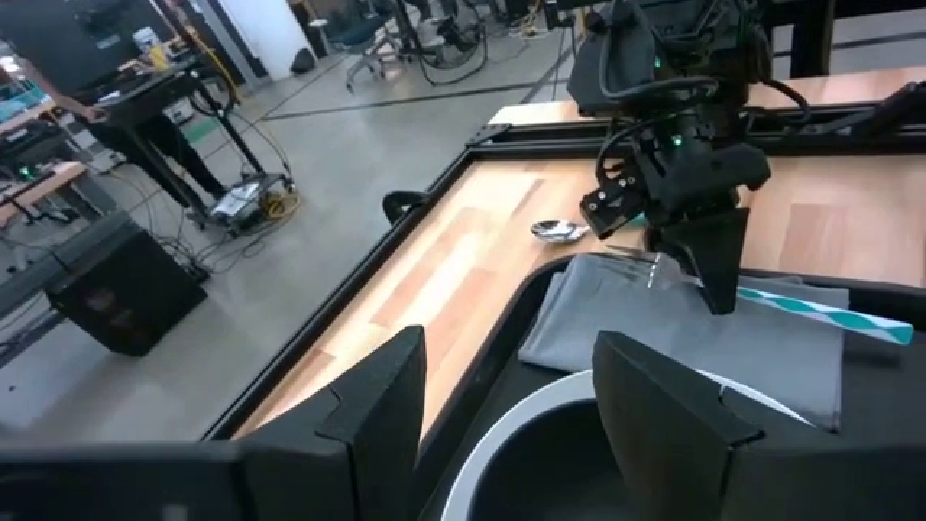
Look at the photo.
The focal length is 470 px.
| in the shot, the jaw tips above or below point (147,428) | Above |
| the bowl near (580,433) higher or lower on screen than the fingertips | Lower |
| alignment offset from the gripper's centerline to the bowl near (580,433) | Right by 0.062 m, down by 0.148 m |
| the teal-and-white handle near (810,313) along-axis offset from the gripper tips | 0.217 m |
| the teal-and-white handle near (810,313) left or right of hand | Right |
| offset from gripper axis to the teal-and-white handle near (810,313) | Right by 0.245 m, down by 0.096 m |
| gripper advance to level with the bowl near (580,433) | 0.148 m |
